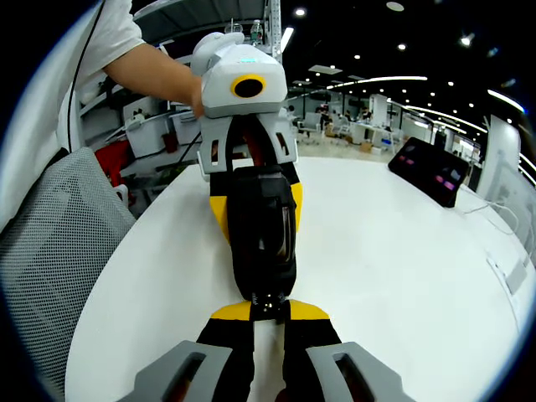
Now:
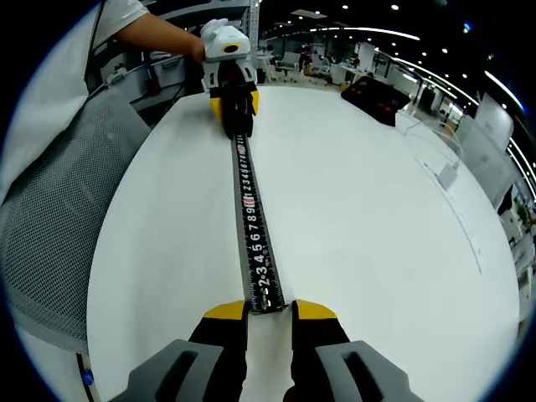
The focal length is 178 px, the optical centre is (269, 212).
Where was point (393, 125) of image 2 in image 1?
[452, 205]
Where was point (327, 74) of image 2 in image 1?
[347, 134]
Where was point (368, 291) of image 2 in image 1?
out of view
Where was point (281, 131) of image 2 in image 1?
[338, 271]
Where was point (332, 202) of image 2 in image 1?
out of view
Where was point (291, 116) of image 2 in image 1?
[344, 224]
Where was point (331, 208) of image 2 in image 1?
out of view
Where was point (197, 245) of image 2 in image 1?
out of view
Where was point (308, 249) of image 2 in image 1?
out of view
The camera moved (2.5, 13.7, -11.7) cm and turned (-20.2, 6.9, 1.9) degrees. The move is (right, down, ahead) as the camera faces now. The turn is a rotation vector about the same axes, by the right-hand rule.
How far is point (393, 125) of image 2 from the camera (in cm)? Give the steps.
Same point in image 1: (452, 205)
Lens distortion: too large to triangulate
Depth by eye ≈ 39.2 cm
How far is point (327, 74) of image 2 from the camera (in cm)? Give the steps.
Same point in image 1: (347, 134)
Lens distortion: too large to triangulate
Depth by eye ≈ 336.8 cm
